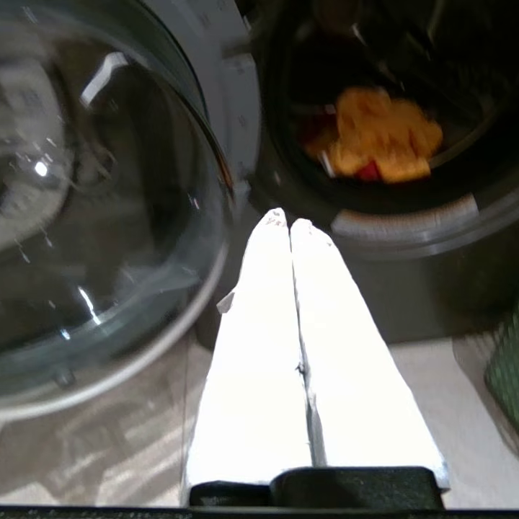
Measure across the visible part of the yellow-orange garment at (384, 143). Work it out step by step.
Real size ≈ 13.3 cm
Endpoints: (379, 171), (393, 99)
Size in pixels = √((393 − 379)² + (171 − 99)²) = 73 px
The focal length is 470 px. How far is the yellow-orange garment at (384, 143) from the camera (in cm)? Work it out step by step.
Depth = focal length × real size / size in pixels = 470 × 13.3 / 73 = 85.6 cm
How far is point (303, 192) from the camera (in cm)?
72.0
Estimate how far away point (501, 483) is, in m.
0.806
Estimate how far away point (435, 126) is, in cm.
82.7
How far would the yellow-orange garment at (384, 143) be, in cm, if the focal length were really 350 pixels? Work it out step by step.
Depth = focal length × real size / size in pixels = 350 × 13.3 / 73 = 63.8 cm
